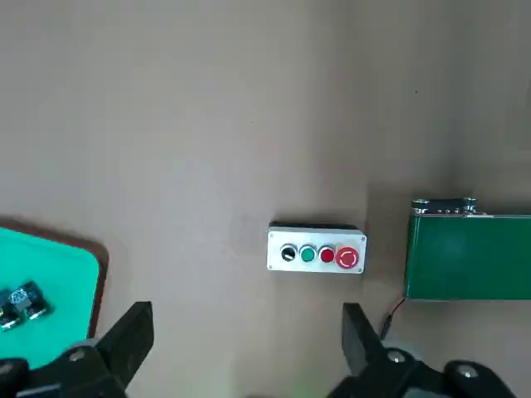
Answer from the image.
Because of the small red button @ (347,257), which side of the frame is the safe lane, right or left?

left

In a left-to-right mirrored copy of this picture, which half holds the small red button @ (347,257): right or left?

left

